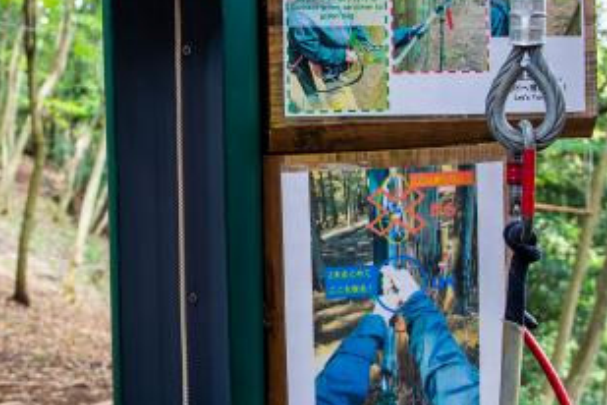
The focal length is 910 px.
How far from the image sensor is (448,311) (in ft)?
4.90

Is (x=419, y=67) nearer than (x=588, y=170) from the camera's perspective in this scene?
Yes

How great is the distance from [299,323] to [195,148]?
1.11 feet

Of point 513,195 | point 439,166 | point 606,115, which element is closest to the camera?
point 513,195

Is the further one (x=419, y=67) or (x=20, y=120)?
(x=20, y=120)

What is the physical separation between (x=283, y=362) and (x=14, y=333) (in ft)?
29.9

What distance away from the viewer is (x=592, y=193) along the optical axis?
10602 millimetres

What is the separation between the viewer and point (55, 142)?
24.9 m

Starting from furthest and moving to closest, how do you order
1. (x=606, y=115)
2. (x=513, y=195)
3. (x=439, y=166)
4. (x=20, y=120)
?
(x=20, y=120) > (x=606, y=115) > (x=439, y=166) > (x=513, y=195)

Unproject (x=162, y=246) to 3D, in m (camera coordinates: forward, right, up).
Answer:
(1.50, -0.23, -0.07)

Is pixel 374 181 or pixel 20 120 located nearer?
pixel 374 181

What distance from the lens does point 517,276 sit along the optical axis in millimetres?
1235

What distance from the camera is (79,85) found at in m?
19.2

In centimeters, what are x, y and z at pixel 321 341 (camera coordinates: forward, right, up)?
(144, 3, -22)

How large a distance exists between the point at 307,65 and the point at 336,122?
3.9 inches

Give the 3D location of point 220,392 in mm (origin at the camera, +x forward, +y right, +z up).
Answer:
(1548, -141, -319)

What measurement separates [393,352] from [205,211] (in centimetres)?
38

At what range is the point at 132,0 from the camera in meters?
1.43

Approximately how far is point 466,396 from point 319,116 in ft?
1.67

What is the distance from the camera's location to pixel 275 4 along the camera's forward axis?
138cm

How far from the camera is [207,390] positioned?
5.06 feet

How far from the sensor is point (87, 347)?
396 inches

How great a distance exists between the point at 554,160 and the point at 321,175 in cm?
1131
